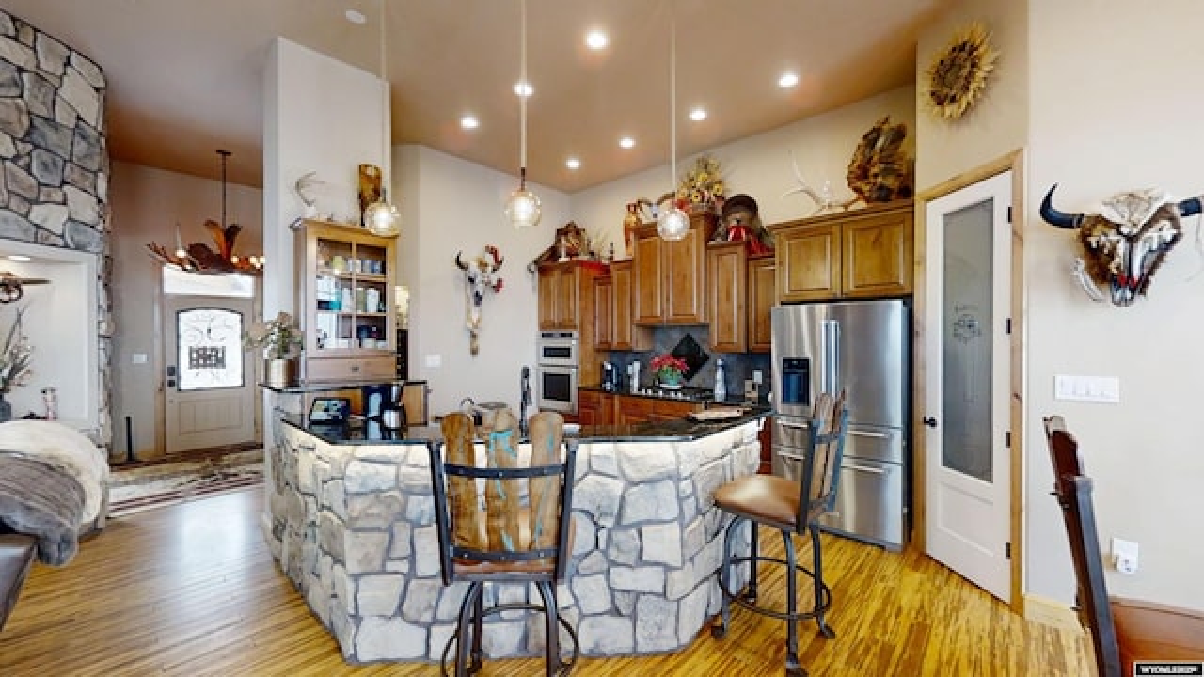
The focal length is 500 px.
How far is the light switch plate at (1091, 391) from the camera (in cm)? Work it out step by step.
Edge pixels: (1053, 387), (1120, 390)
Real size ≈ 33.1 cm
Size in the image = √((1120 − 1053)² + (390 − 387)²) = 67 px
Distance from the camera = focal length × real size ÷ size in the image = 500 × 33.1 ÷ 67 = 247.0 cm
